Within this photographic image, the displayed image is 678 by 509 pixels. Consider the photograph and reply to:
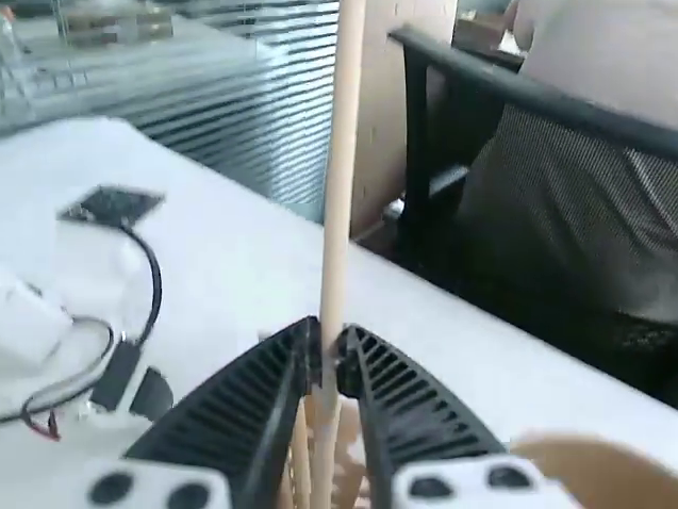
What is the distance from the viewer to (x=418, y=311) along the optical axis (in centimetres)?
41.5

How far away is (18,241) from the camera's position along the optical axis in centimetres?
43.6

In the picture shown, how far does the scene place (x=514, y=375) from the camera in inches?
14.79

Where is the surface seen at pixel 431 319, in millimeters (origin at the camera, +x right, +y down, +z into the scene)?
(80, 56, 410)

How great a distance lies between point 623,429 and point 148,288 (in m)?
0.384

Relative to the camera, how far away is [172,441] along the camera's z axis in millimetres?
86

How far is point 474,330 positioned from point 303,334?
0.313m

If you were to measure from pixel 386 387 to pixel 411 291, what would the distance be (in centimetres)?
33.8

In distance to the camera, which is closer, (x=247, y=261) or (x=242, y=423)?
(x=242, y=423)

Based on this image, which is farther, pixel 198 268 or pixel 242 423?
pixel 198 268

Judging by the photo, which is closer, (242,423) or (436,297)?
(242,423)

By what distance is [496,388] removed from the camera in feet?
1.195

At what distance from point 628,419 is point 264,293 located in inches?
11.85

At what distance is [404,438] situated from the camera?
0.087 meters

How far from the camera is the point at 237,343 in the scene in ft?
1.201

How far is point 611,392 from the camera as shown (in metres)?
0.376

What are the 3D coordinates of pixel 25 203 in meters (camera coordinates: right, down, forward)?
(-0.306, -0.049, 0.476)
